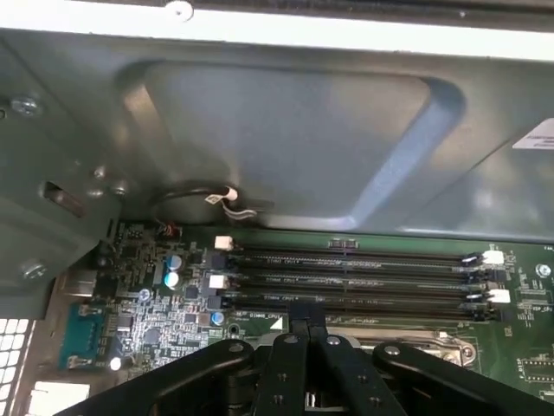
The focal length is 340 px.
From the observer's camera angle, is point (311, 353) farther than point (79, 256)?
No

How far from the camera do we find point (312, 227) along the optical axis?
20.1 cm

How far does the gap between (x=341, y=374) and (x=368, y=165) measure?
0.247 feet

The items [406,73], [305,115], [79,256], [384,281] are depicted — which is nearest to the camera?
[406,73]

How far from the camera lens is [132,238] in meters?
0.196

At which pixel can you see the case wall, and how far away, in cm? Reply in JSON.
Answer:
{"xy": [286, 139], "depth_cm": 11.7}

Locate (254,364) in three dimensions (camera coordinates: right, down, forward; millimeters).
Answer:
(-8, 49, 109)

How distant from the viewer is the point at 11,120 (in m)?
0.090

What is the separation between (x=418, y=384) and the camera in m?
0.097

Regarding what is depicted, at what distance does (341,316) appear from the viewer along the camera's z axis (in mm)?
186

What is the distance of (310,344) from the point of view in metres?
0.120

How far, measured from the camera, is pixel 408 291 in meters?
0.191

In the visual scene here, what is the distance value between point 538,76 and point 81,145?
5.14 inches

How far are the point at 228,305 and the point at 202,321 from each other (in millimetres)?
18

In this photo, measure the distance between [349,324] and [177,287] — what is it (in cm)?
9.6

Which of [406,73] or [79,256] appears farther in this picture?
[79,256]

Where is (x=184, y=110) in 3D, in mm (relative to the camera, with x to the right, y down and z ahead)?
(-28, -30, 101)

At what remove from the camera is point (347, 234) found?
200 millimetres
